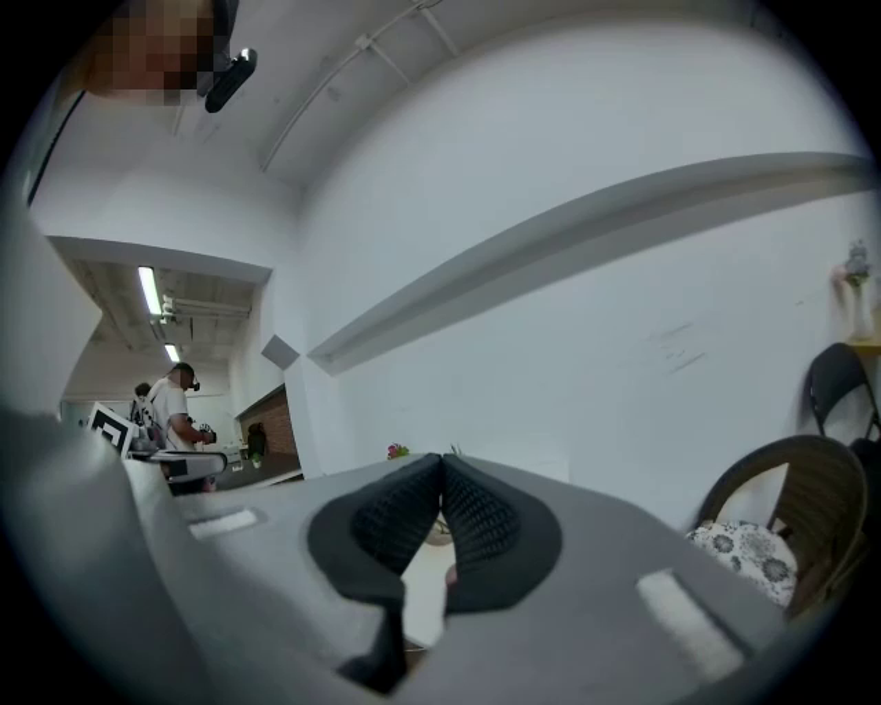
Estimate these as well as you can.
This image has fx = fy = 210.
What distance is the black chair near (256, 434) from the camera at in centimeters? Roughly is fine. 256 centimeters
